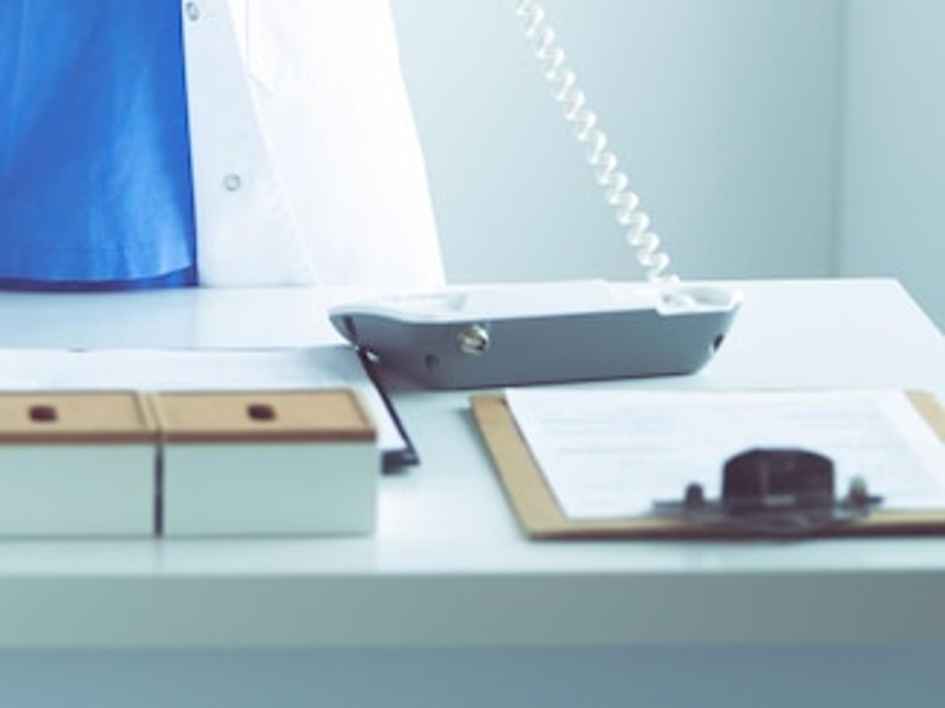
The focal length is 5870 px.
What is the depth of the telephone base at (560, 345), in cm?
326.3
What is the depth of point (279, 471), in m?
2.999
